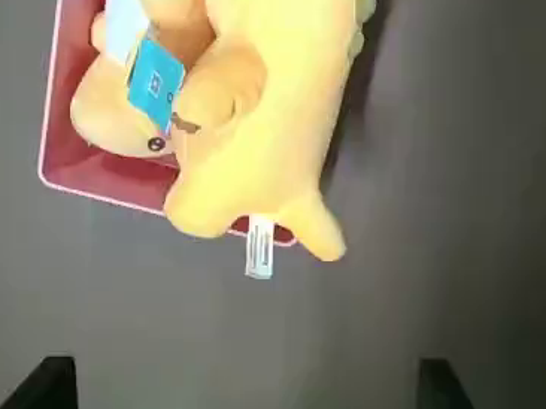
How far must the jaws travel forward to reach the level of the yellow doll at pixel (x=290, y=3), in cm?

25.6cm

Looking at the image, how far left or right of the fingertips is the yellow doll at pixel (x=290, y=3), in cm?

1.0cm to the right

Point the gripper at the yellow doll at pixel (x=290, y=3): going by the camera picture, up or down?

Up

